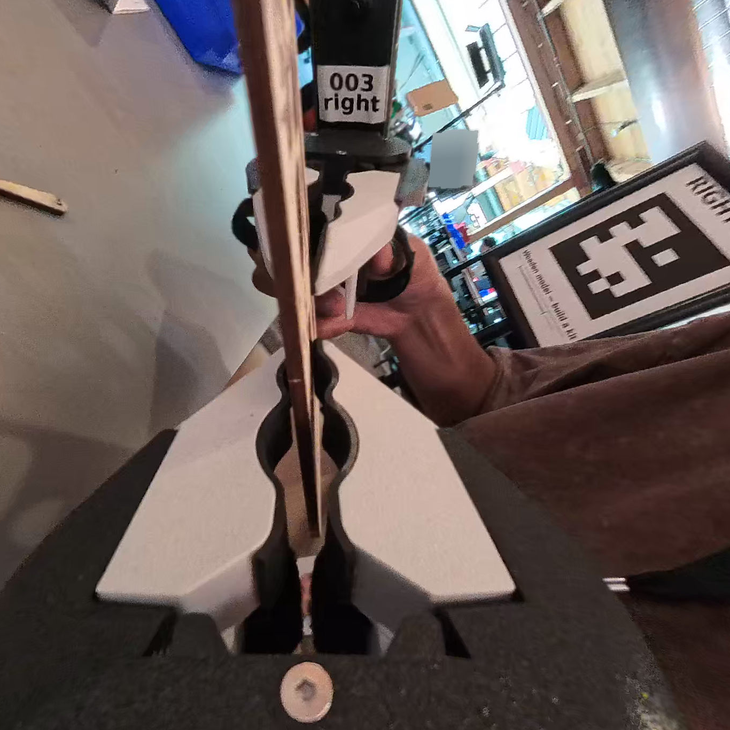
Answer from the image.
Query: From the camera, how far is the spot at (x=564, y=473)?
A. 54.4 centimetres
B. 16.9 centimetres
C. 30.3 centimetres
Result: C
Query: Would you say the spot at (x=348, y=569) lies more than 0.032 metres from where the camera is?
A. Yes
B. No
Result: A
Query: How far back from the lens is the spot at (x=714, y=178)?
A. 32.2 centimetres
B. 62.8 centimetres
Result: B
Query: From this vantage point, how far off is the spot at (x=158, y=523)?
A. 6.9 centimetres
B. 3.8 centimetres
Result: A
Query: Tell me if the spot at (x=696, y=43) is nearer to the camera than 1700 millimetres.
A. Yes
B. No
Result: B
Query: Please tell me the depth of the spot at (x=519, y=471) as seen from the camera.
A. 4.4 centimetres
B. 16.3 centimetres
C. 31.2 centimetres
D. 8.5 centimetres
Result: C
